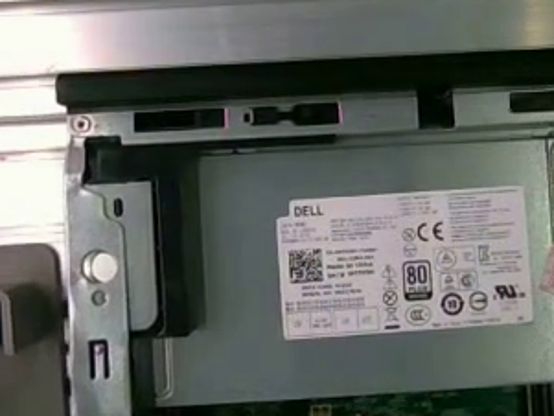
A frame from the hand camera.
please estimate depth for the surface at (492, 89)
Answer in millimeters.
approx. 214 mm
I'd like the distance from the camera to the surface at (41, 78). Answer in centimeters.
approx. 38.1 cm
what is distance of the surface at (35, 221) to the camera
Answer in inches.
approx. 15.0 in
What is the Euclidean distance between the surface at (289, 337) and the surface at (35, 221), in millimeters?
approx. 206 mm
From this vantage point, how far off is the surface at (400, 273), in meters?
approx. 0.224 m
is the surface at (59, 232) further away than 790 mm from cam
no
